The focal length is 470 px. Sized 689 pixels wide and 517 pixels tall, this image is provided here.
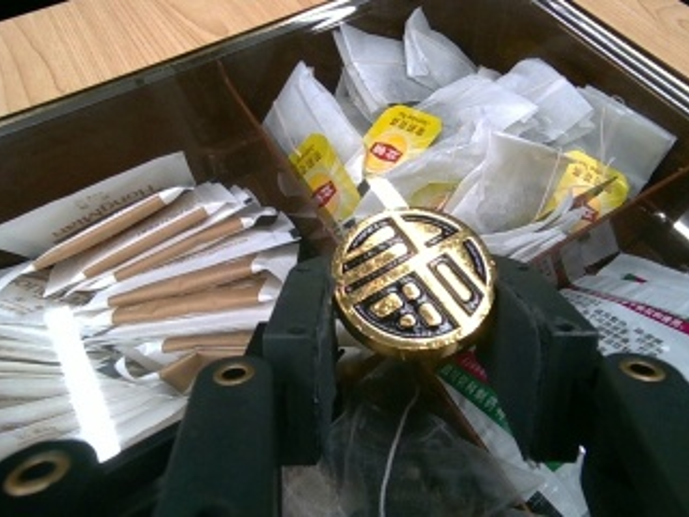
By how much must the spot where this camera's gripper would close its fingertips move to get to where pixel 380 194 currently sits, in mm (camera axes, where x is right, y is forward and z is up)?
(-3, 32, 26)

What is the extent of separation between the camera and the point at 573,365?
0.068 m

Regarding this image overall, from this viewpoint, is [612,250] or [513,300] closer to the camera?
[513,300]

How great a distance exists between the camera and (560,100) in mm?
165

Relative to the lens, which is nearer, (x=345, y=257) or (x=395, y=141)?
(x=345, y=257)

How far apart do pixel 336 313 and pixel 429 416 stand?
0.039 metres

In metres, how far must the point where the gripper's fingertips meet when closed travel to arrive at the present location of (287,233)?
0.056

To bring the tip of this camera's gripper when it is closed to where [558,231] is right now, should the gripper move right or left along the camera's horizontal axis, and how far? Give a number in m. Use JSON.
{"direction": "right", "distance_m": 0.048}

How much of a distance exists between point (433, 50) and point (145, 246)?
13.8 centimetres

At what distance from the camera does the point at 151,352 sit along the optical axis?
11.9 cm

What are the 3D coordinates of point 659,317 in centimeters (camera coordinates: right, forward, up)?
(9.1, 13.0, -1.7)

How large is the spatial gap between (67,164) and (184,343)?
8.6 cm

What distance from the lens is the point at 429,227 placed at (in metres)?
0.095

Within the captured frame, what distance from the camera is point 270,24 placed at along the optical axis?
179mm

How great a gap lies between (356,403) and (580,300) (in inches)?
3.46

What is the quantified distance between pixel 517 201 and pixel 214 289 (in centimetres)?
9.8

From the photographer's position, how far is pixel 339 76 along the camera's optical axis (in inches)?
7.59

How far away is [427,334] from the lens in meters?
0.083

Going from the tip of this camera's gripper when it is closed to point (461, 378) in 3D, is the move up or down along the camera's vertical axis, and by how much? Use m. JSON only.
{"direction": "down", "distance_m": 0.025}

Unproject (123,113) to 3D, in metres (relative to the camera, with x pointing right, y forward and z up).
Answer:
(-0.076, 0.166, 0.051)

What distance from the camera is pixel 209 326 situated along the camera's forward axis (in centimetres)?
12.5

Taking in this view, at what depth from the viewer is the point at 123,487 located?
61mm

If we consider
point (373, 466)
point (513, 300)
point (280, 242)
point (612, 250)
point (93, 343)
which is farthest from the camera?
point (612, 250)

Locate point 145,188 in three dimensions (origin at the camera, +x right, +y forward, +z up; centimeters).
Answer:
(-6.8, 16.4, 2.4)

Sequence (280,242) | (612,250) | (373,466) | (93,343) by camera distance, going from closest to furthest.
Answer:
(373,466) → (93,343) → (280,242) → (612,250)

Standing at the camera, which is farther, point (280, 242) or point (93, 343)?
point (280, 242)

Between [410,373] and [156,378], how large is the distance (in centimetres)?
6.2
